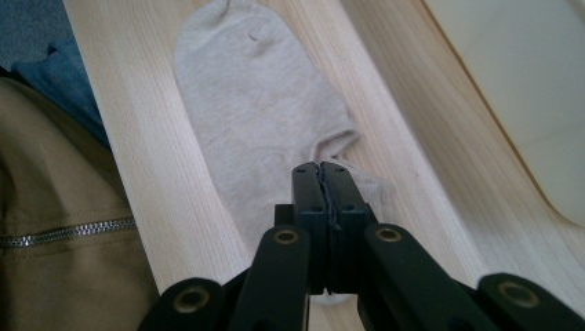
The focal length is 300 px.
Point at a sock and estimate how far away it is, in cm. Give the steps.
Position in the image: (254, 112)
Opposite edges: (202, 154), (338, 93)
Apparent size = √((338 - 202)² + (154 - 93)²) = 149 px
Real size ≈ 8.9 cm
Depth = focal length · real size / apparent size = 300 · 8.9 / 149 = 17.9 cm
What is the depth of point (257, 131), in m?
0.179
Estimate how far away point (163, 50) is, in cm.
19.3
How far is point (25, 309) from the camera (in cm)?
17.4
